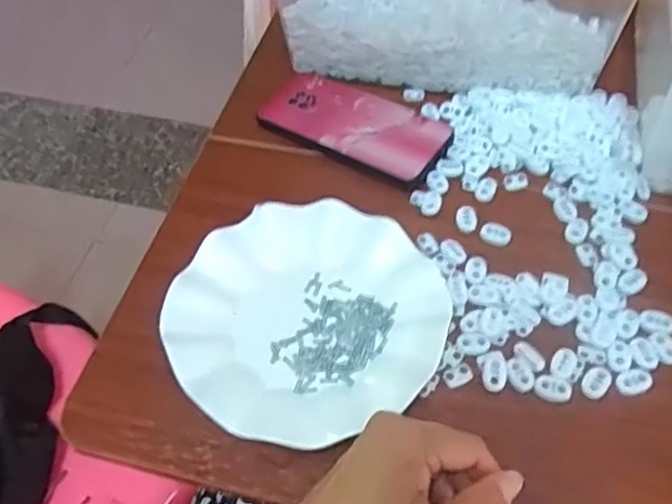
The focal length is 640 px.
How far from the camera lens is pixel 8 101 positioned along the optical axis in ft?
4.722

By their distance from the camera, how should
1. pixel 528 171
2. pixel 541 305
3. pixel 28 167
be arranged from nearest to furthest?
pixel 541 305 → pixel 528 171 → pixel 28 167

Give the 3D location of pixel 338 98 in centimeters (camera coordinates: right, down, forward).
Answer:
(0.2, -13.9, 58.2)

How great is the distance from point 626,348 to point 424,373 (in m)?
0.138

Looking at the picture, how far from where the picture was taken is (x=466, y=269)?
474mm

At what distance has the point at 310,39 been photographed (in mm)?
596

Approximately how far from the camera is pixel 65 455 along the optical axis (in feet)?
2.053

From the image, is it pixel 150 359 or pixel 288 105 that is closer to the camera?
pixel 150 359

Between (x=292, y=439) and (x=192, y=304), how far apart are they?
122 millimetres

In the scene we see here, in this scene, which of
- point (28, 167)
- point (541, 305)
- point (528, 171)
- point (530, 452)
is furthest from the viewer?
point (28, 167)

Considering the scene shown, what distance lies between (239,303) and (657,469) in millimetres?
288

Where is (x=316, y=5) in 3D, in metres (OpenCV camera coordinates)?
(-0.019, -0.238, 0.621)

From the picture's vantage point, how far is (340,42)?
0.578 m

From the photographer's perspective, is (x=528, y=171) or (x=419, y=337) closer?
(x=419, y=337)

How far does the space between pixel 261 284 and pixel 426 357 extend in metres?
0.132

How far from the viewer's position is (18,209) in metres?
1.191

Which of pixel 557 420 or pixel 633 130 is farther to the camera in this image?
pixel 633 130

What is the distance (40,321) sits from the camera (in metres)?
0.691

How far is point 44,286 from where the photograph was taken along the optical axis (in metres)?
1.174

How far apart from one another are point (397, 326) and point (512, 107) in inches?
9.43

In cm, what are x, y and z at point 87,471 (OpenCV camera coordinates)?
(-24.9, 21.9, 63.6)

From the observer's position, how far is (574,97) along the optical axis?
0.560 meters

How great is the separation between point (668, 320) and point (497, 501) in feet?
0.626
